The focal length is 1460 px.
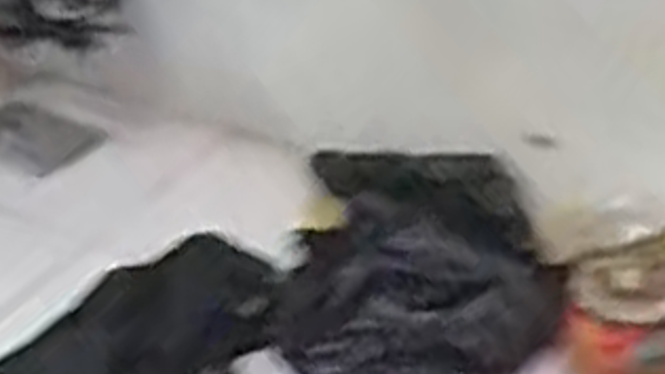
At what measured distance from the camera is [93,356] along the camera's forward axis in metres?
1.85

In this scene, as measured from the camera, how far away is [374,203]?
6.579ft

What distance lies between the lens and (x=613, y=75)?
2.10 metres

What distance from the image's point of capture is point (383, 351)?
1.87 meters

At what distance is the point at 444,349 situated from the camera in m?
1.87

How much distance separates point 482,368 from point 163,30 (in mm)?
883

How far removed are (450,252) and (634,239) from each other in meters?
0.24

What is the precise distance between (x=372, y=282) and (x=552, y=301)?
0.23 m

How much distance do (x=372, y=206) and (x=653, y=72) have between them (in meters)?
0.44

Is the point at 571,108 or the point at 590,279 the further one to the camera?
the point at 571,108

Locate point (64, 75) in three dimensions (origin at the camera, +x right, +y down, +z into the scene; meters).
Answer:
(-0.445, -0.186, 2.415)

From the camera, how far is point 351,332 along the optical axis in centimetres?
187.1

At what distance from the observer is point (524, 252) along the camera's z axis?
189.7 cm

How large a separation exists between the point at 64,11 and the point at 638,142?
2.962 feet

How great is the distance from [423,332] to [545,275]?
17.1 cm

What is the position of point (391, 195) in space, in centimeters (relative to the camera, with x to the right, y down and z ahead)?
(8.0, 1.1, 198.8)

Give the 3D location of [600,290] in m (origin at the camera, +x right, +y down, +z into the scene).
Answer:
(0.327, 0.126, 1.807)

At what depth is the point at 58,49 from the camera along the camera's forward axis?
2.37 metres

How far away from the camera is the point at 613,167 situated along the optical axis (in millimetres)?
2114
